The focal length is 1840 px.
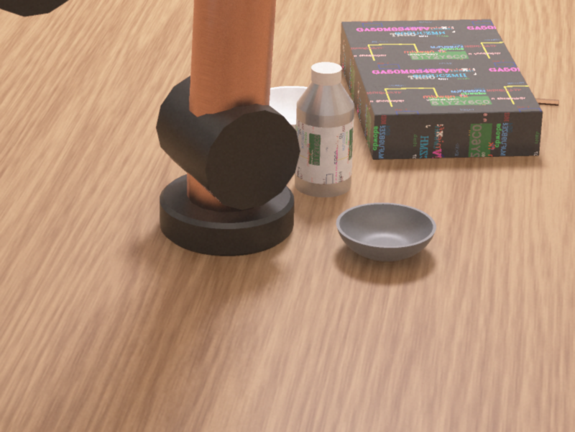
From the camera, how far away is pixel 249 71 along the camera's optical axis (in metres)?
1.68

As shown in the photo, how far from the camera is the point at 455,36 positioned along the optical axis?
2.12 m

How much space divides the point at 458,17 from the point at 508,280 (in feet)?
2.28

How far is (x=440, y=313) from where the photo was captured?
164.6 centimetres

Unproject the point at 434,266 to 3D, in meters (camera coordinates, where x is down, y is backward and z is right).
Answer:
(0.047, -1.725, 0.138)

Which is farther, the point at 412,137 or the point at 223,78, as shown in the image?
the point at 412,137

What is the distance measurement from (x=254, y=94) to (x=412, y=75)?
0.36 m

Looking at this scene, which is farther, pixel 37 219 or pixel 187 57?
pixel 187 57

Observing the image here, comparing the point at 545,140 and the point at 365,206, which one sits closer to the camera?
the point at 365,206

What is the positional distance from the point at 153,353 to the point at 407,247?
0.28 m

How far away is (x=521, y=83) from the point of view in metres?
2.00

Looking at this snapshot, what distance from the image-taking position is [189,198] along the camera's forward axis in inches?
69.45

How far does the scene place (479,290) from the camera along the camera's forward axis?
1.69 metres

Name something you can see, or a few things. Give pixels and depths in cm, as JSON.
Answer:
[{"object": "bottle", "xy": [325, 135], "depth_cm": 182.3}, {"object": "bowl", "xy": [385, 230], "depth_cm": 177.6}]

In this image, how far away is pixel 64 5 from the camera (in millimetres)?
2339

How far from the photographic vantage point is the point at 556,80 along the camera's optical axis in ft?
7.04

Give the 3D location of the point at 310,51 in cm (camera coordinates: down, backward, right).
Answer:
(-19.7, -221.3, 2.8)

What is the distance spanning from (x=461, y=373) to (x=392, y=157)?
0.43m
